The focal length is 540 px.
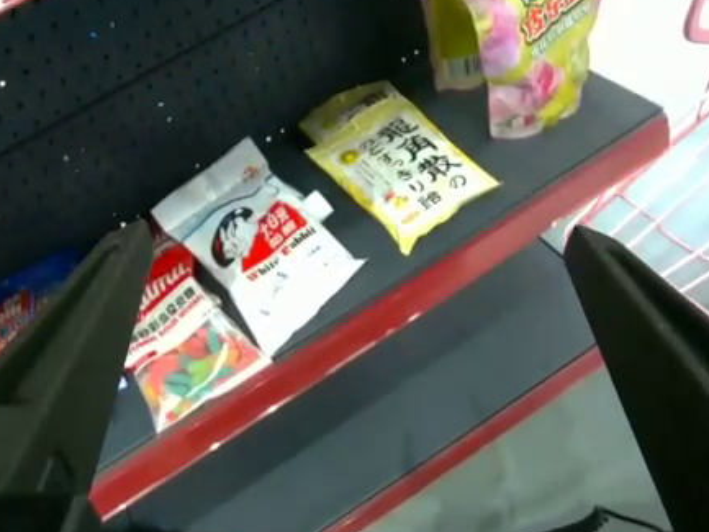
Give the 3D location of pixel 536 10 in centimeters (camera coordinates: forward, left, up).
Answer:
(55.1, -18.1, 25.4)

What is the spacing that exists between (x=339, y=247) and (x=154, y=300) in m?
0.199

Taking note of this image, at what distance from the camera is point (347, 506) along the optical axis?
82.6 centimetres

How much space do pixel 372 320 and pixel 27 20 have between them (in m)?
0.441

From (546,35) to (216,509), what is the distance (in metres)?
0.802

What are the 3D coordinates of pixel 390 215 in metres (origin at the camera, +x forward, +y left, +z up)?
(0.583, -0.039, 0.053)

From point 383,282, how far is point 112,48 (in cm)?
37.2

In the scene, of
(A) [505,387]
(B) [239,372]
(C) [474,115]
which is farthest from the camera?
(A) [505,387]

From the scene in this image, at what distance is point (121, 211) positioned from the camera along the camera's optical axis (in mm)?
668

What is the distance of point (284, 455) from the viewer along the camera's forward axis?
2.882 feet

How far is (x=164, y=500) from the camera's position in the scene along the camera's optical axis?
2.852ft

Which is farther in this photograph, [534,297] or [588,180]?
[534,297]

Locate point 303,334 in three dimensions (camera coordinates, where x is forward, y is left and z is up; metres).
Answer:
(0.542, 0.050, -0.070)

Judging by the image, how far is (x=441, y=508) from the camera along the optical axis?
891 mm

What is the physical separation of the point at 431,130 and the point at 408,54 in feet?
0.539

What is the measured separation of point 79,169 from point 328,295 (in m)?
0.328

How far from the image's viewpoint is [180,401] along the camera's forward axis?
51.7 cm

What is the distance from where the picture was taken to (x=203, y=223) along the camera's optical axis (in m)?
0.593

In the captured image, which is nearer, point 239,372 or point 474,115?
point 239,372

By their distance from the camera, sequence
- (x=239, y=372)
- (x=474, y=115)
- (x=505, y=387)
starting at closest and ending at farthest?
(x=239, y=372), (x=474, y=115), (x=505, y=387)

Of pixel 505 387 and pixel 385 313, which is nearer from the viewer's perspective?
pixel 385 313

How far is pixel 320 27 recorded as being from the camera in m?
0.657

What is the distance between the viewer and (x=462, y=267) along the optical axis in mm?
585
